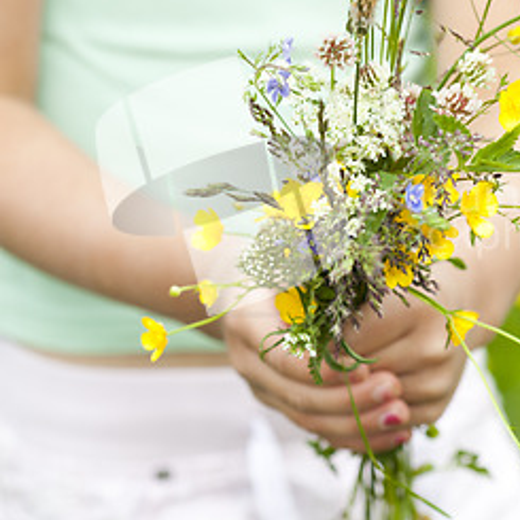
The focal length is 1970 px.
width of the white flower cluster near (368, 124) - 0.055 m.
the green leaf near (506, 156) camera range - 0.971 m.
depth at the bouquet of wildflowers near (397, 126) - 0.975 m.
